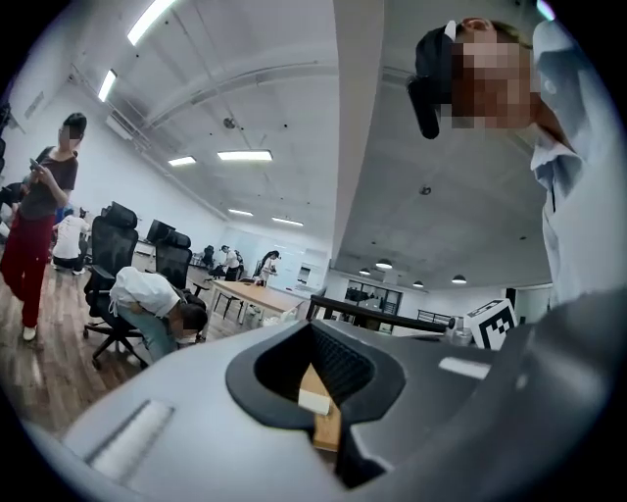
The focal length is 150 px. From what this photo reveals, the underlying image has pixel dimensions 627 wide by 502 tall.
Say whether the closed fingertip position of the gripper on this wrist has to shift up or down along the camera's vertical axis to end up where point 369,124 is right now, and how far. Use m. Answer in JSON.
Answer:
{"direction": "up", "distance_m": 0.873}

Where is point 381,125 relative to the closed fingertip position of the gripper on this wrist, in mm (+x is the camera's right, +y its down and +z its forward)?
(1157, -1962, 1655)

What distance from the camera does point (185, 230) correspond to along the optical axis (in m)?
4.089

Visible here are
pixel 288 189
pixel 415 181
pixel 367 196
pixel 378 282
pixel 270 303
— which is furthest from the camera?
pixel 378 282

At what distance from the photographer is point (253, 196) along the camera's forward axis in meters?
5.317

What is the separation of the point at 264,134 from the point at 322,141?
4.122ft

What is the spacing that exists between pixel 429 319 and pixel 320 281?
4863 mm

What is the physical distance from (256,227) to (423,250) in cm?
652.1

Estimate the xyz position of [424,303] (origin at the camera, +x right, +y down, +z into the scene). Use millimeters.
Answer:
(5064, 2461, 5113)

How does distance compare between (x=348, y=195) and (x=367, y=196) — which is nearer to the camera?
(x=348, y=195)

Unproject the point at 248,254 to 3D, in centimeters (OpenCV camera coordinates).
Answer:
(-227.9, 30.6, 544.3)

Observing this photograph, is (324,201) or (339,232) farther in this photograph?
(324,201)

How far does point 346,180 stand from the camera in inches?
55.51

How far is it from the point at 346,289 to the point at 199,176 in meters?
7.248

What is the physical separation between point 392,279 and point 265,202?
6333 mm

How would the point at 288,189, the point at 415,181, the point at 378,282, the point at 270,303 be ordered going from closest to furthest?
the point at 270,303 → the point at 415,181 → the point at 288,189 → the point at 378,282

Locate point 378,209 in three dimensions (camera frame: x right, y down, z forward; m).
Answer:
(1.921, -1.005, 3.661)

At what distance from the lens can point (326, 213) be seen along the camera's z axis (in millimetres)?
5217

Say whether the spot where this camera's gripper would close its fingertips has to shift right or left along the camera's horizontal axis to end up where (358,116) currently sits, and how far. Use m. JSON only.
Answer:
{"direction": "right", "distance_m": 0.321}

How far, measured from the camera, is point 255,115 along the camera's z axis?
2140 mm

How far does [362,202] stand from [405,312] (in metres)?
5.122

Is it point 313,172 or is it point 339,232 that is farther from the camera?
point 313,172

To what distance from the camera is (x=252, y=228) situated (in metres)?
5.830

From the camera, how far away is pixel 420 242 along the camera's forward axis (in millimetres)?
4201

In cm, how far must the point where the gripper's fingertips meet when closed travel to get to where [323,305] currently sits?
111.7

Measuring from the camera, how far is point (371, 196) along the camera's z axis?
131.82 inches

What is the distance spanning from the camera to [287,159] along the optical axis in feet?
10.559
